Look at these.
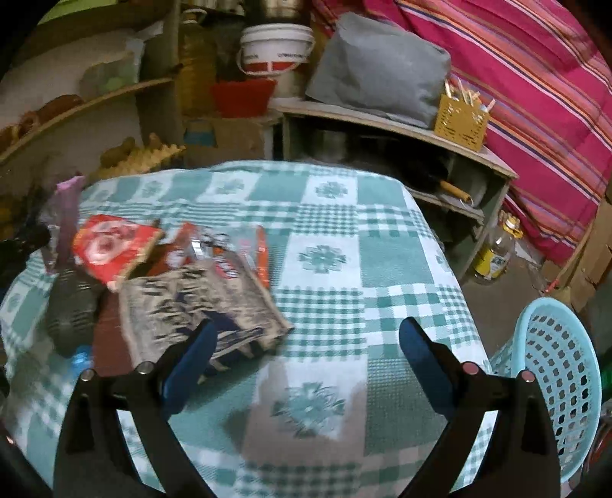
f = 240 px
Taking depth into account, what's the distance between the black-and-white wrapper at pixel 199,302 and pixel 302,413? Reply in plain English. About 0.108 m, straight-line.
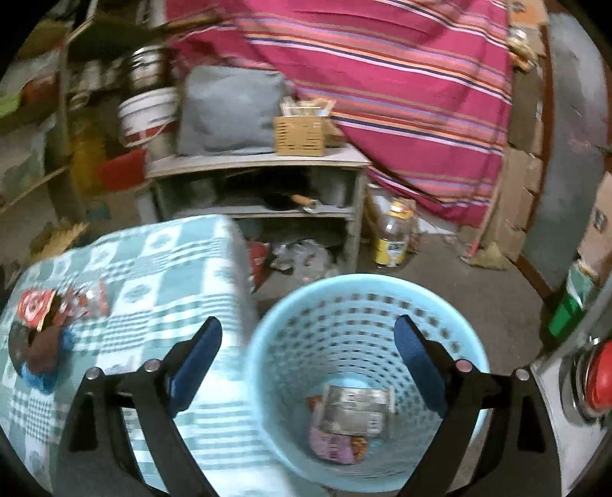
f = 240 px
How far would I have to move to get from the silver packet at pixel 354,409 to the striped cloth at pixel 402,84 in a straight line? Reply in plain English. Looks like 1.178 m.
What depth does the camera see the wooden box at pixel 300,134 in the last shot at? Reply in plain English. The camera is 0.671 m from the wooden box at pixel 300,134 in the last shot.
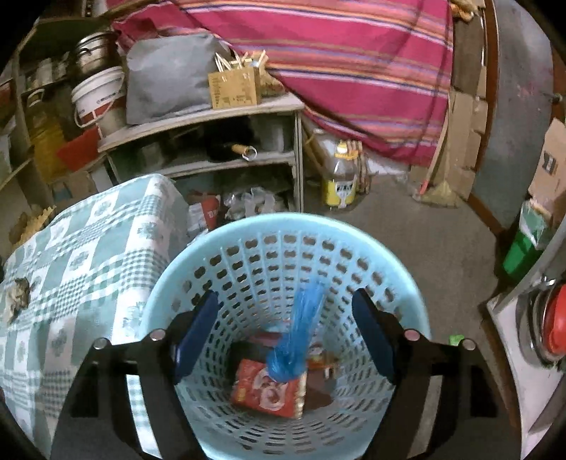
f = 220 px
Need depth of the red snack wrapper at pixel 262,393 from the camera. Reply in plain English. It's roughly 0.228 m from the lens.
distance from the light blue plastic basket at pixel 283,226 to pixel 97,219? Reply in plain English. I'd say 0.384 m.
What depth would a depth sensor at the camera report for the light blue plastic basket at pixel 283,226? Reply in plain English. It's 0.255 m away.
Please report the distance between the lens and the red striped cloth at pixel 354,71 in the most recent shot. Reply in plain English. 0.776 m, roughly.
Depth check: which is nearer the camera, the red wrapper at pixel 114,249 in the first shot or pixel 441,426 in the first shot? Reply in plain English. Pixel 441,426 in the first shot sits closer.
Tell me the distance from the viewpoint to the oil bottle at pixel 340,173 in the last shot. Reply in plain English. I'd estimate 0.953 m.
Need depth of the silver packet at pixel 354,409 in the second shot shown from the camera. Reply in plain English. That's 0.319 m.
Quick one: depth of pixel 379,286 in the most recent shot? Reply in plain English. About 0.214 m.
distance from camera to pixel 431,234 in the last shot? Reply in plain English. Approximately 0.933 m.
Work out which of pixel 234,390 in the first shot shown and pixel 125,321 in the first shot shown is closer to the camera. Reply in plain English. Looks like pixel 125,321 in the first shot shown.
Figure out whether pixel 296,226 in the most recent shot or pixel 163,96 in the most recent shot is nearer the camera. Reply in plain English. Pixel 296,226 in the most recent shot sits closer.
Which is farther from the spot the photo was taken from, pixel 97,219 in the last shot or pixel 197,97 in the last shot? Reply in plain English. Farther: pixel 197,97 in the last shot
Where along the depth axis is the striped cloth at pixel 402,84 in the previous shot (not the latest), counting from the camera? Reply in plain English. Looks like 0.804 m.
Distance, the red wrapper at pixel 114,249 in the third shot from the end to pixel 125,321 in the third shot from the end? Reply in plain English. Approximately 0.085 m.
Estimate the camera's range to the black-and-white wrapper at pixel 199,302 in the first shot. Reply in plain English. The depth is 0.156 m.
